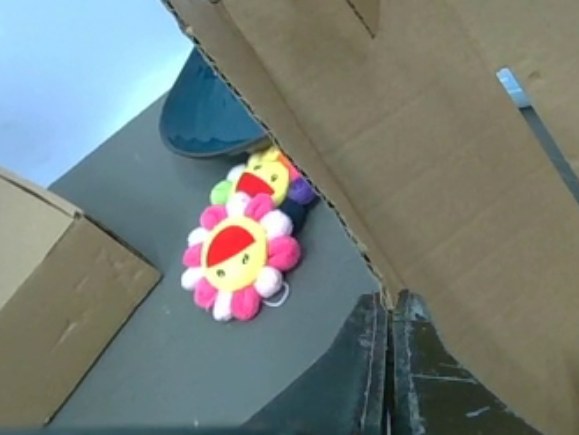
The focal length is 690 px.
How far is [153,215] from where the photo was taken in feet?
1.555

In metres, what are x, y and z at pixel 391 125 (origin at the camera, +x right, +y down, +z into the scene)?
(0.028, -0.025, 0.189)

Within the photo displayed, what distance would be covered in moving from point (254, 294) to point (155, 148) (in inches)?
8.68

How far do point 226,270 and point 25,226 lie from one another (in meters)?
0.139

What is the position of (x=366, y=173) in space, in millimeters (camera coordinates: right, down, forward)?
(21, -12, 188)

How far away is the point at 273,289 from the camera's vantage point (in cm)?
34.6

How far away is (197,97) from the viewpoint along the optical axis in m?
0.490

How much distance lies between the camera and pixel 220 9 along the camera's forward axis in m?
0.182

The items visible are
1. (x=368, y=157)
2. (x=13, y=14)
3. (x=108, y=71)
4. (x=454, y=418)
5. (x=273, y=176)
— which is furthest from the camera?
(x=108, y=71)

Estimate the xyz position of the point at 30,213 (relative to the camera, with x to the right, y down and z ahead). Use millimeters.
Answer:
(-151, -2, 430)

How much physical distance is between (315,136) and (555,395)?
0.107 metres

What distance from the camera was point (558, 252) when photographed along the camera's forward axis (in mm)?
198

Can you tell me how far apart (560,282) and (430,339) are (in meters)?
0.102

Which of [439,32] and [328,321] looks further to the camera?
[328,321]

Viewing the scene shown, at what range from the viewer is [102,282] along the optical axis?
40.4 centimetres

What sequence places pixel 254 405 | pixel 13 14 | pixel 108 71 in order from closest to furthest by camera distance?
pixel 254 405
pixel 13 14
pixel 108 71

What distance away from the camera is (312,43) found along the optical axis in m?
0.186

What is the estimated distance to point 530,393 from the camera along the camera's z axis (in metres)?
0.199

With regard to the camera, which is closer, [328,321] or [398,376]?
[398,376]

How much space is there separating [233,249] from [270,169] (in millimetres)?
54

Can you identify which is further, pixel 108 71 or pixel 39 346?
pixel 108 71

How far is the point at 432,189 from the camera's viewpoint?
190 mm

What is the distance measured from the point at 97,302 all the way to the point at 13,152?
0.267 metres
